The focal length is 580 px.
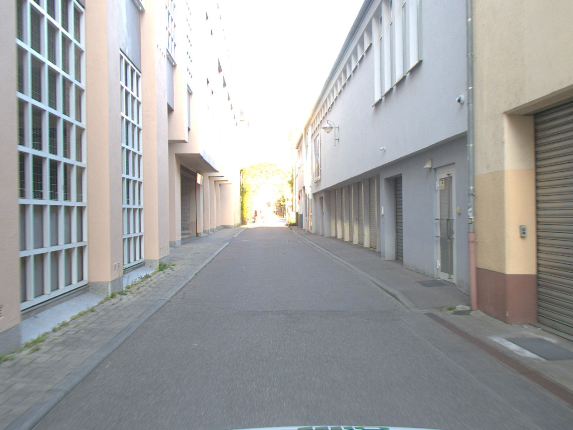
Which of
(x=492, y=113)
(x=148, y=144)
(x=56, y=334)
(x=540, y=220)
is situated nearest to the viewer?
(x=56, y=334)

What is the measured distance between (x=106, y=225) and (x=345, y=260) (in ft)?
30.5

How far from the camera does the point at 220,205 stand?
4817 centimetres

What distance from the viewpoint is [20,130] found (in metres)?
6.98

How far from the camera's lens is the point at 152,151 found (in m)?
14.1

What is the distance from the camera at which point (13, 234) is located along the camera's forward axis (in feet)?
19.3

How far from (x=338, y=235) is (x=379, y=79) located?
1450 cm

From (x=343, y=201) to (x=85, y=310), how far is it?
77.2ft

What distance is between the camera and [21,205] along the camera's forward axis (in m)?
6.12

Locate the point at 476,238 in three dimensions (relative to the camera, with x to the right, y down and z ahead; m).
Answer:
(3.01, 0.36, 9.04)

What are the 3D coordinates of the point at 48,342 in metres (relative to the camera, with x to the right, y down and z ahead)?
(-2.62, 1.33, 6.49)

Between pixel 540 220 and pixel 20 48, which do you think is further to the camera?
pixel 540 220

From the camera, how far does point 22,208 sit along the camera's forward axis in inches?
245

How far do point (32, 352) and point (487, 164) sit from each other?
666 centimetres

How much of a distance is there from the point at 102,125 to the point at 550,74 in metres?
6.83

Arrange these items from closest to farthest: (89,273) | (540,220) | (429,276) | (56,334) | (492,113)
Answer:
1. (56,334)
2. (540,220)
3. (492,113)
4. (89,273)
5. (429,276)

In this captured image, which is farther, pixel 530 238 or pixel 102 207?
pixel 102 207

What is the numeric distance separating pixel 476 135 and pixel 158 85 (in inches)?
323

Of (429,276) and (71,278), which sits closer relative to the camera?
(71,278)

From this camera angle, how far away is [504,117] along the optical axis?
320 inches

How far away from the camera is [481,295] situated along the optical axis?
29.6 ft

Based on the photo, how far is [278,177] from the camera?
68458 mm

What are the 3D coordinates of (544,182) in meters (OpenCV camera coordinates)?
(3.60, -0.43, 7.91)
